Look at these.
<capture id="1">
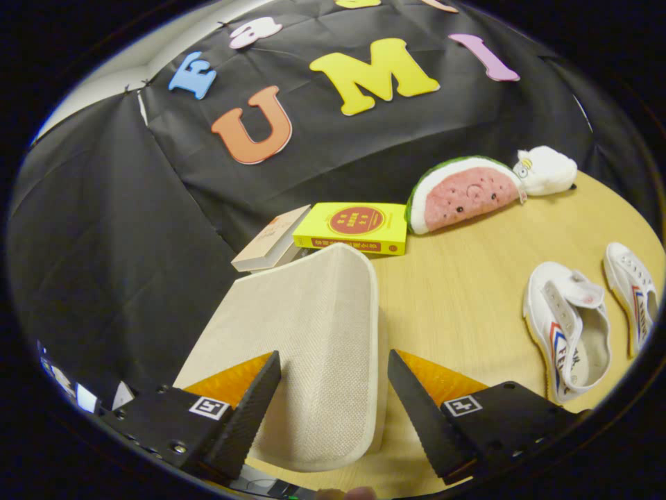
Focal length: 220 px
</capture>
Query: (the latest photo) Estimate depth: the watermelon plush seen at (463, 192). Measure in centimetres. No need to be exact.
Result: 40cm
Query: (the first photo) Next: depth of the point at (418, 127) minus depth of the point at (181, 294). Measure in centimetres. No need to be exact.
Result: -19cm
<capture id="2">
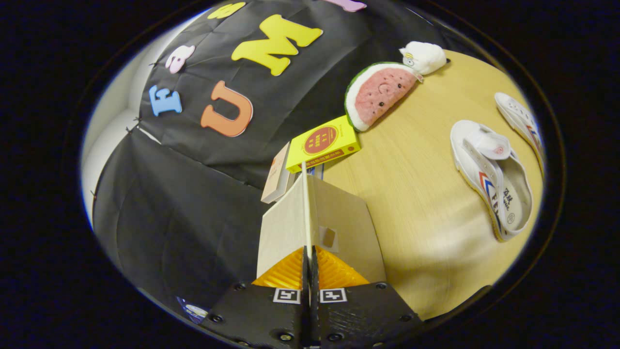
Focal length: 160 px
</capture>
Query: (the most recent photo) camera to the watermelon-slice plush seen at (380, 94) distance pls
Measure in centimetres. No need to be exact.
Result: 36cm
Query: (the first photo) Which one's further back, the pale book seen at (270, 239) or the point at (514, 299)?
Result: the pale book seen at (270, 239)
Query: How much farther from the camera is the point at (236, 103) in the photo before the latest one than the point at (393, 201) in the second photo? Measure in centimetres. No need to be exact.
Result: 31cm
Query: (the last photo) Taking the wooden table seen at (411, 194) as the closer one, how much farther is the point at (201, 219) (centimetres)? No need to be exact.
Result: 46cm
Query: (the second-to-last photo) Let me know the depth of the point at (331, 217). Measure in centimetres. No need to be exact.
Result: 57cm
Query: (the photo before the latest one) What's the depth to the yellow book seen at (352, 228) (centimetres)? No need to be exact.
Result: 51cm
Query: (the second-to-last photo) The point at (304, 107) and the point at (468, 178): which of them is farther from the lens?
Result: the point at (304, 107)
